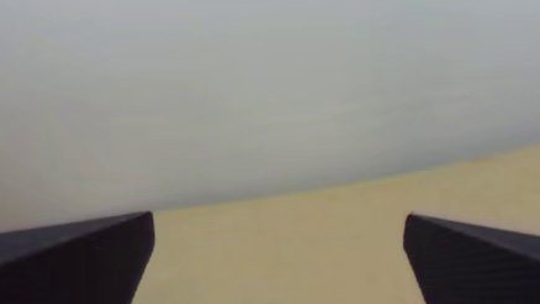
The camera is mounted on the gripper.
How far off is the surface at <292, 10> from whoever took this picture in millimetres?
549
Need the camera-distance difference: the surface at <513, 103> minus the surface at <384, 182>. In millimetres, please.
82
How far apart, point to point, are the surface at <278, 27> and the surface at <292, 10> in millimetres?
31
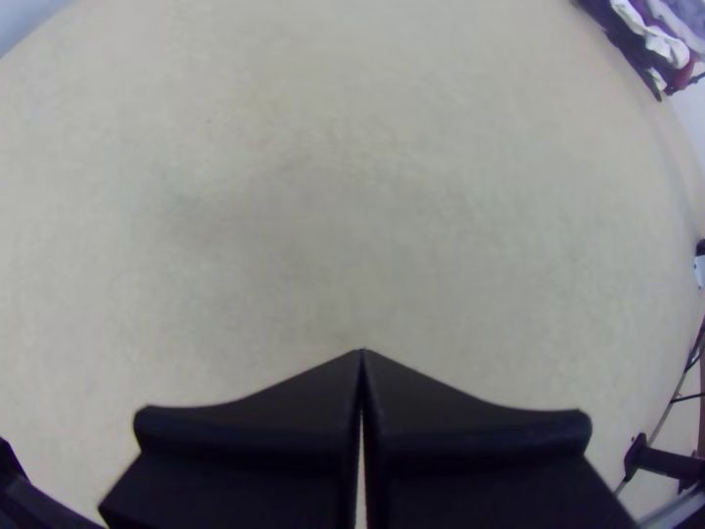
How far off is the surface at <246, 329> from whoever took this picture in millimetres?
180
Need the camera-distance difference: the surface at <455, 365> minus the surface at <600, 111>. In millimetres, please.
-90
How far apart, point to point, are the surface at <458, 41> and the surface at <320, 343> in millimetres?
283
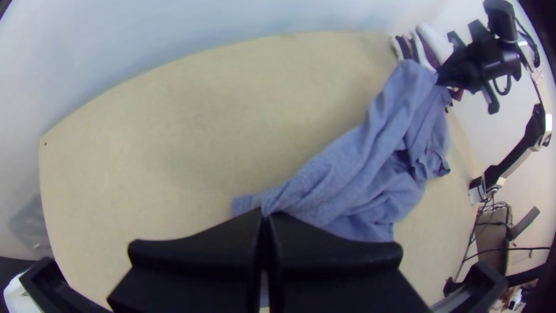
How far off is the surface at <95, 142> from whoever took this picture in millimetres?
231
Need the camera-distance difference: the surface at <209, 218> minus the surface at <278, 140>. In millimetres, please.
-61
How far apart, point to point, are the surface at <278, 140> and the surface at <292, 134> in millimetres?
26
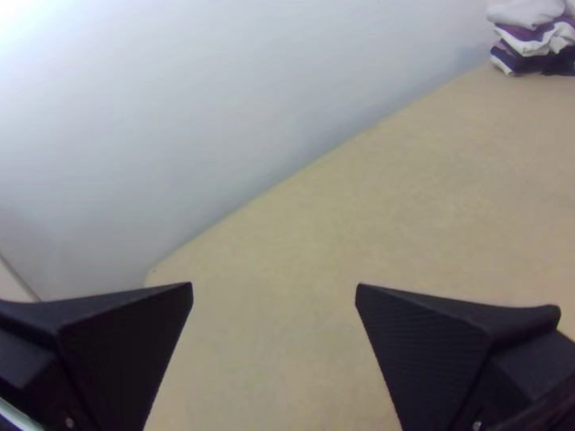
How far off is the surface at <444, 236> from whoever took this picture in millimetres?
248
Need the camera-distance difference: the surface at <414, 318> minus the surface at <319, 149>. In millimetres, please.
-555
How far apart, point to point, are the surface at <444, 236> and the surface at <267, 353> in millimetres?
211
